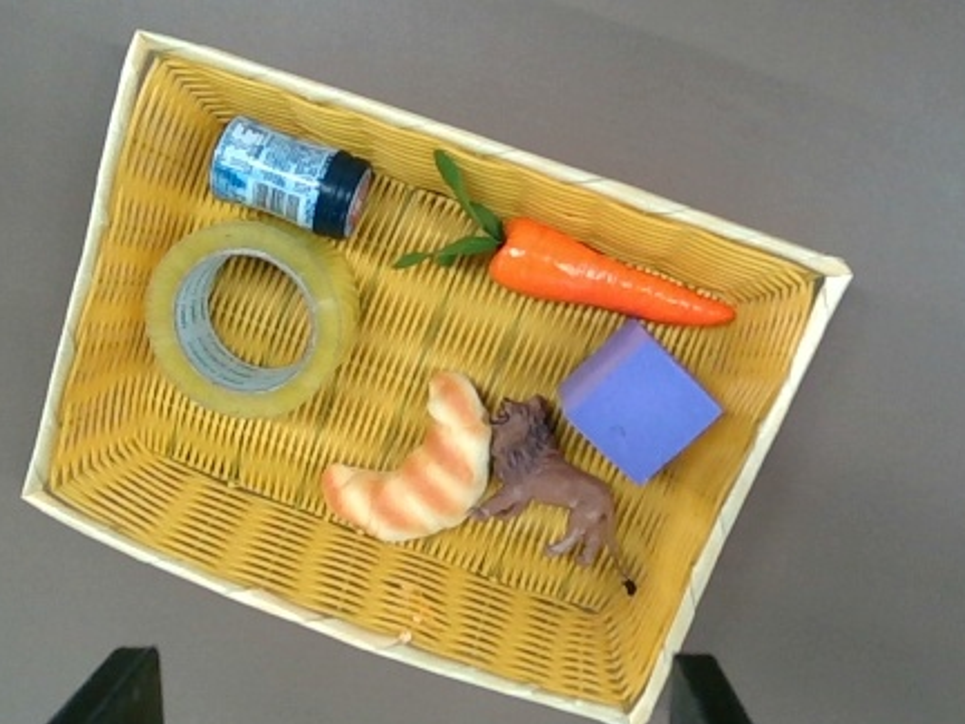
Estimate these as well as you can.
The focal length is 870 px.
Prompt: Say the tape is blown rightward. Does it drift toward the edge or the middle of the image?
A. the middle
B. the edge
Response: A

Prompt: Suppose a hand presses on the camera-view right side of the tape and shoves it sideways; will the tape go away from the gripper or toward the gripper?
A. away from the gripper
B. toward the gripper
Response: A

